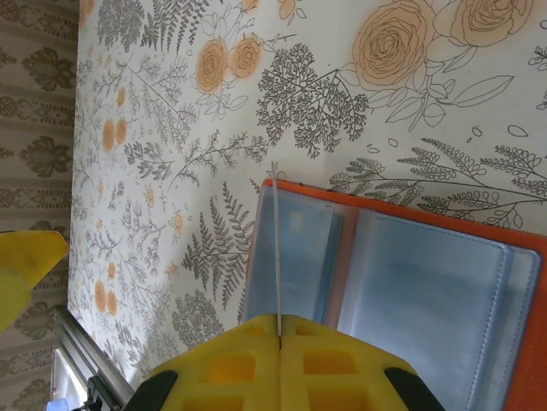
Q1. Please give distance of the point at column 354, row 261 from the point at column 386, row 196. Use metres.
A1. ~0.034 m

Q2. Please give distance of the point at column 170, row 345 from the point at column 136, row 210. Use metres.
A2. ~0.140 m

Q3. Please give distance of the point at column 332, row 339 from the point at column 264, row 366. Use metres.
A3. ~0.018 m

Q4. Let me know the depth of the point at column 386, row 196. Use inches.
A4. ~6.2 in

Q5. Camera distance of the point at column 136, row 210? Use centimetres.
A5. ~34.8 cm

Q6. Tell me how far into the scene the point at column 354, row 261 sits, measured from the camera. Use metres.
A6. ~0.156 m

